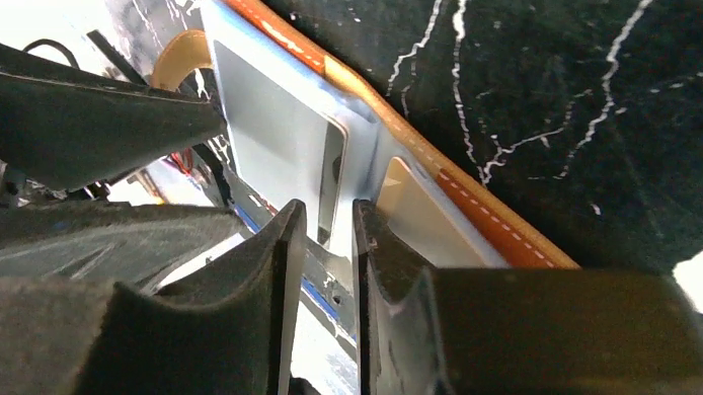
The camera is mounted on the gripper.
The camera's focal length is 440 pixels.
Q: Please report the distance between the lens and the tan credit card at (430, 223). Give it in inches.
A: Approx. 4.5 inches
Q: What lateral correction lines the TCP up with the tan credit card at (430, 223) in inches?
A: 1.1 inches right
